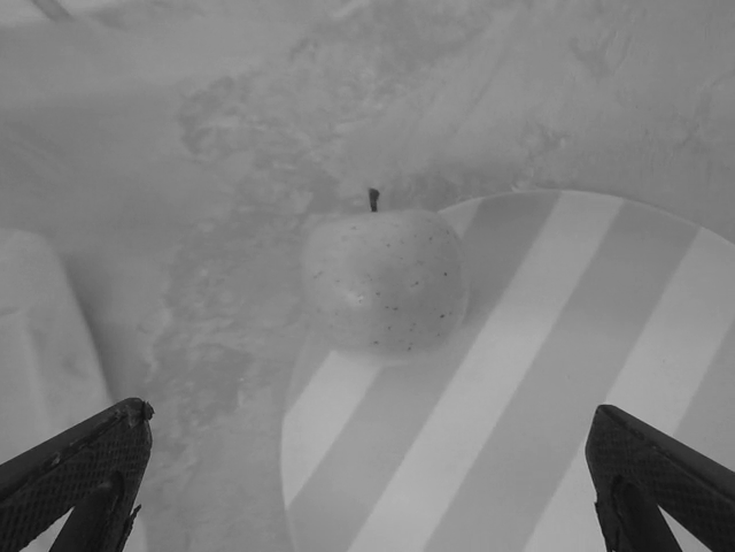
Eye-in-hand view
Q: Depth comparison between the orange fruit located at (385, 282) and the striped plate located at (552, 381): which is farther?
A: the striped plate
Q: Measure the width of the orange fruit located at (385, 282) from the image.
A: 7.1 cm
